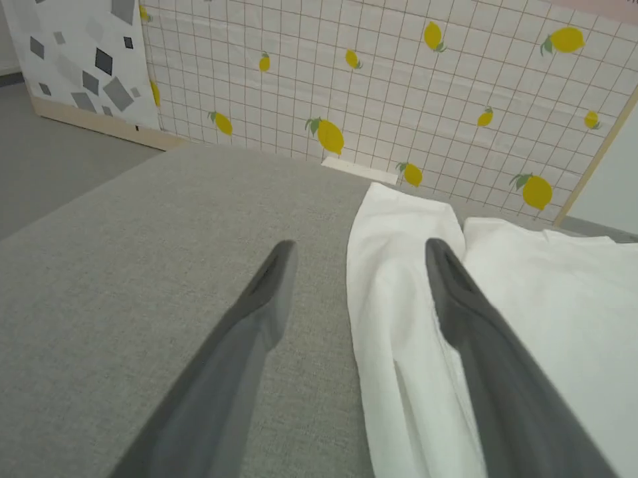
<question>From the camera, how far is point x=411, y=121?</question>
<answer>Close to 82.8cm.</answer>
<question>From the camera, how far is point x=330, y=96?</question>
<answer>Close to 85.8cm.</answer>
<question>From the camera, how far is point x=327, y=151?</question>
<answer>Close to 95.7cm.</answer>
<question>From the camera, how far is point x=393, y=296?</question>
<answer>Close to 24.4cm.</answer>
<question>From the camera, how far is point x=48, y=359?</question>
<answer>Close to 20.8cm.</answer>
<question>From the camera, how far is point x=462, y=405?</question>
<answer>Close to 18.7cm.</answer>
